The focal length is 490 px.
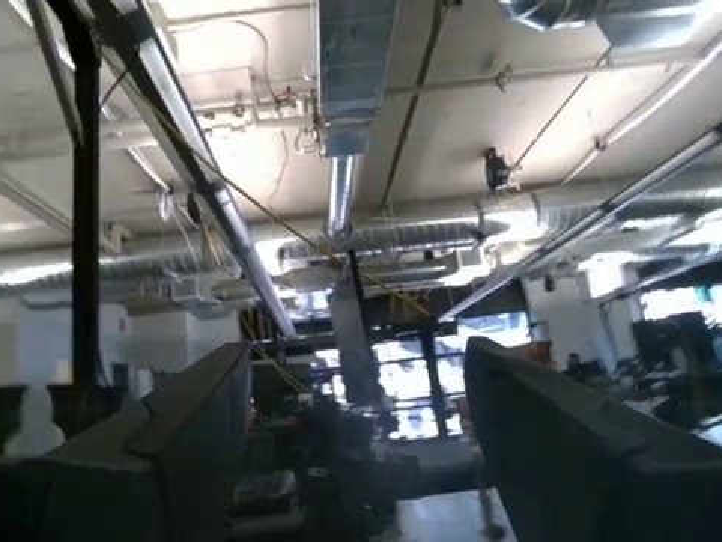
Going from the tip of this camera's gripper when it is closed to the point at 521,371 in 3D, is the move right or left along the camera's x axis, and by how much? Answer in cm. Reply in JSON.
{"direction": "right", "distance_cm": 2.8}

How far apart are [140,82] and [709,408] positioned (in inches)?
200.43

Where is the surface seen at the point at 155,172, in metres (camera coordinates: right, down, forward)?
(-1.468, -0.705, 3.367)

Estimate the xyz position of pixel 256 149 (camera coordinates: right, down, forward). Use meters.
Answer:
(-0.714, -0.823, 3.270)

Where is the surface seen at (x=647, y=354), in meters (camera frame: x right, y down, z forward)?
(2.658, 0.779, 4.777)

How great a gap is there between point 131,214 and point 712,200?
15.908 feet

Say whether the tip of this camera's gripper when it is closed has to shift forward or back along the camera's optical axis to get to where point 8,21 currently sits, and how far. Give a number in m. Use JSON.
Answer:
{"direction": "forward", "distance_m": 1.910}

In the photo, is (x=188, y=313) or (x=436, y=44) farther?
(x=188, y=313)

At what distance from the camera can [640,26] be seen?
2.314m

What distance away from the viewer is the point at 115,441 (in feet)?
0.189

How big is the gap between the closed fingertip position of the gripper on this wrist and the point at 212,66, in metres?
2.797

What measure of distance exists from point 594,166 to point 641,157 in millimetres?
358

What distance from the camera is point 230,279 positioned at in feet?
16.257

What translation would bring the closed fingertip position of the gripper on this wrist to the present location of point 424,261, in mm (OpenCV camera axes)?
(662, -123, 5154)

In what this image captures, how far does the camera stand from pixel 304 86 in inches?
111.41

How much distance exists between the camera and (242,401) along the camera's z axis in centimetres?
9.1

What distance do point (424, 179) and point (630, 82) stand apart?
1.505 m

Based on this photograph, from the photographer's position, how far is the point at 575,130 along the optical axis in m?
3.690

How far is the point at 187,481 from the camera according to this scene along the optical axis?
0.063 metres

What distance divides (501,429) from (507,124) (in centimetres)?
369.9

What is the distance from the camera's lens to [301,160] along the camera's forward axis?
137.08 inches

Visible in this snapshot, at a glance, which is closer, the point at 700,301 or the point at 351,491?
the point at 351,491

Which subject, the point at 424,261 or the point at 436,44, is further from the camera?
the point at 424,261

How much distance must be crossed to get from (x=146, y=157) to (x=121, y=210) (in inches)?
30.89

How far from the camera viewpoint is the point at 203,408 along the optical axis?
6.9cm

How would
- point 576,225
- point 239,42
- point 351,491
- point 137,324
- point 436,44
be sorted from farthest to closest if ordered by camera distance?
1. point 137,324
2. point 576,225
3. point 436,44
4. point 239,42
5. point 351,491

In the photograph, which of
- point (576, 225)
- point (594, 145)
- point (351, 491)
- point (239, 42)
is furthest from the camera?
point (576, 225)
